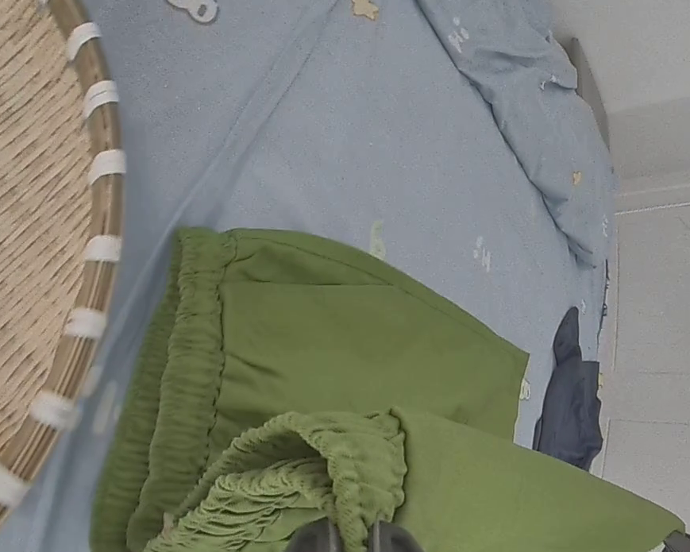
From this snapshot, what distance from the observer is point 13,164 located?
14.5 centimetres

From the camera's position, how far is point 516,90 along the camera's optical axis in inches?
21.75

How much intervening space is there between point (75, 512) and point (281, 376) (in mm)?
134

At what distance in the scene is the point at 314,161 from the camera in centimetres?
30.2

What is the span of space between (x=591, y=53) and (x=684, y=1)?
1.313 feet

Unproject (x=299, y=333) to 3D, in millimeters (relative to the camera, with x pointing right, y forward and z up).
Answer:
(-28, 256, -36)

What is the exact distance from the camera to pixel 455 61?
0.495m

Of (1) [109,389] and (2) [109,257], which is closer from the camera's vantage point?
(2) [109,257]

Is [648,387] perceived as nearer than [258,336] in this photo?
No

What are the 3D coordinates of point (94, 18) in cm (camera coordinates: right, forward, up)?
(-13.8, 18.9, 14.5)

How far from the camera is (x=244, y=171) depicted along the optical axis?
0.839ft

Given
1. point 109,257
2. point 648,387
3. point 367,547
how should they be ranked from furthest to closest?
point 648,387, point 109,257, point 367,547

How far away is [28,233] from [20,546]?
14.3cm

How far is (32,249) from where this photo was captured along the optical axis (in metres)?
0.149

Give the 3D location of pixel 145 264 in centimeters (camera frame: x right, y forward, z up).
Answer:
(-10.4, 20.3, 0.7)

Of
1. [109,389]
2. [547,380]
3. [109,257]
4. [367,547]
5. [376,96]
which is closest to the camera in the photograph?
[367,547]

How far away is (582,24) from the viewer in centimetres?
125.4

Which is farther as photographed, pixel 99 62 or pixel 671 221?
pixel 671 221

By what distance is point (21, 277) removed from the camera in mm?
146

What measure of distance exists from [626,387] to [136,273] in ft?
3.799

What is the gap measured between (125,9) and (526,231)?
594 millimetres

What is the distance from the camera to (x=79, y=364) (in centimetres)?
11.5

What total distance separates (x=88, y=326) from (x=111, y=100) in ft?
0.261
